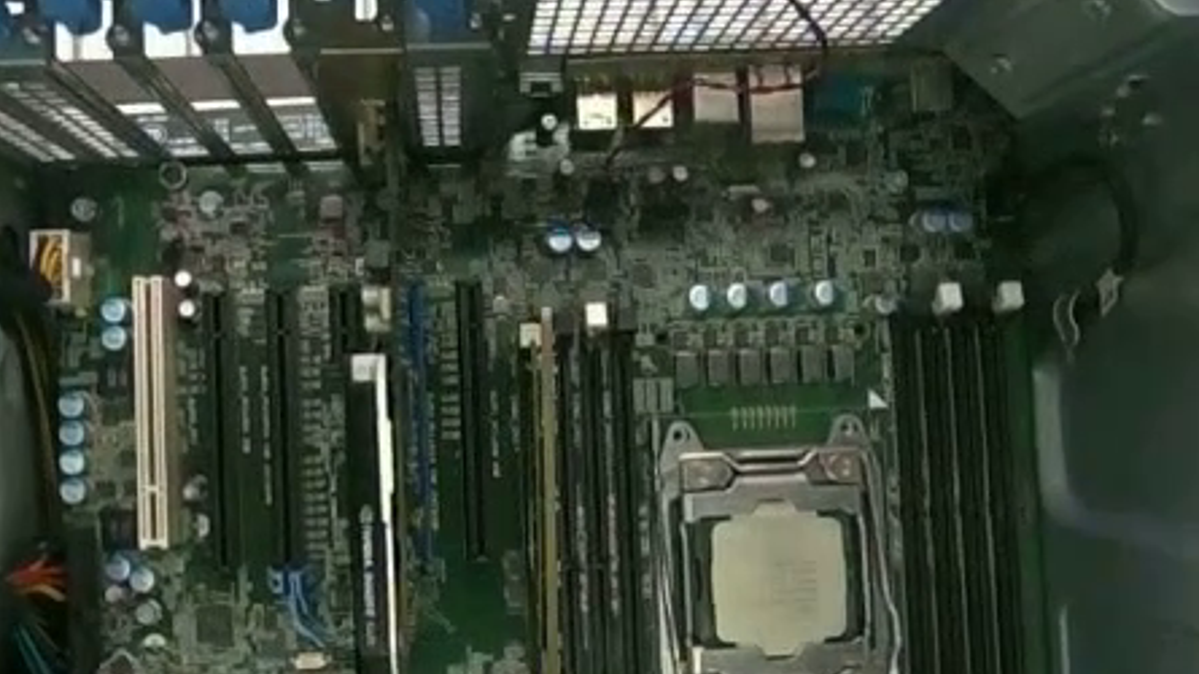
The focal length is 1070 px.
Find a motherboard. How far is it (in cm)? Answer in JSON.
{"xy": [610, 432], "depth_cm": 35.0}
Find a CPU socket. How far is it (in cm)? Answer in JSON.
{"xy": [771, 559], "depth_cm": 34.3}
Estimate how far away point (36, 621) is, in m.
0.309
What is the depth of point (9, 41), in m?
0.242
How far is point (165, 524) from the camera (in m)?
0.331
